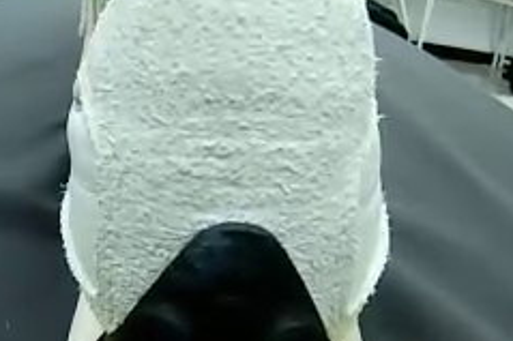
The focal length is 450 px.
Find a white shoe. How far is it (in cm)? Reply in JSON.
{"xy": [224, 86], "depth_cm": 7.3}
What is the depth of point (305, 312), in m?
0.082
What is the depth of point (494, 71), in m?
3.374
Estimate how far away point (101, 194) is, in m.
0.080
